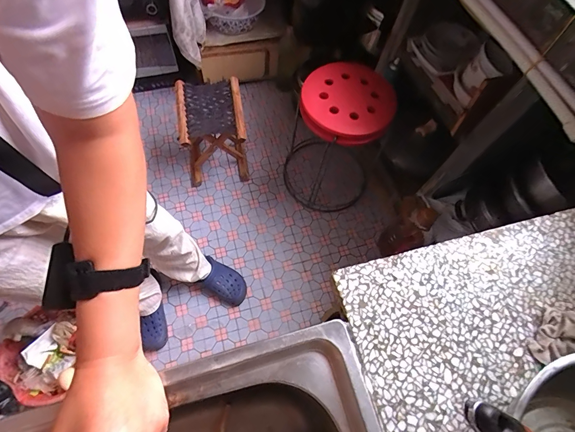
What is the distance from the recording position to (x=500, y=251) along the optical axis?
439 millimetres

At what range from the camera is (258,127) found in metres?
1.527

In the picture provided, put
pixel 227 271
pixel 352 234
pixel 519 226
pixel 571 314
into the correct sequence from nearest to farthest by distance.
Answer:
1. pixel 571 314
2. pixel 519 226
3. pixel 227 271
4. pixel 352 234

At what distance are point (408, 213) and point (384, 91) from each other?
465mm

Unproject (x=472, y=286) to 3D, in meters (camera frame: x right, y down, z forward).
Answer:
(0.242, 0.093, 0.414)

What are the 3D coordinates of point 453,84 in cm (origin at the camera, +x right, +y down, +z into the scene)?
(56.6, -44.9, 107.8)

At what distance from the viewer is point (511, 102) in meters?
0.746

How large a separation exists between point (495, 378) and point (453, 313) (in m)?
0.080

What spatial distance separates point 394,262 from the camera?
1.396 ft

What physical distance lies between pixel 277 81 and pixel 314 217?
28.69 inches

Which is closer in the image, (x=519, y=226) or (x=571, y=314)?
(x=571, y=314)

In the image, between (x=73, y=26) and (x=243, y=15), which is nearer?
(x=73, y=26)

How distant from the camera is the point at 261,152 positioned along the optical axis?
1.450 meters

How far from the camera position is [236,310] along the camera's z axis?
44.88 inches

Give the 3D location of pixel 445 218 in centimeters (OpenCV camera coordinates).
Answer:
(54.6, 0.8, 108.7)

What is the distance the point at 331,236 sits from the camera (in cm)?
130.7

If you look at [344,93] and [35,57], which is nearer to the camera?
[35,57]

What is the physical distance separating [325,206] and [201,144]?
2.033ft

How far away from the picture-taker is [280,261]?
1.235 metres

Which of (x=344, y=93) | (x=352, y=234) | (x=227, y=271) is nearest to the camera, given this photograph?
(x=344, y=93)

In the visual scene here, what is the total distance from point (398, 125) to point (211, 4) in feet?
3.014

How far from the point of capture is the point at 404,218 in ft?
4.006

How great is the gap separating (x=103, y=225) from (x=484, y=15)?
93.8cm
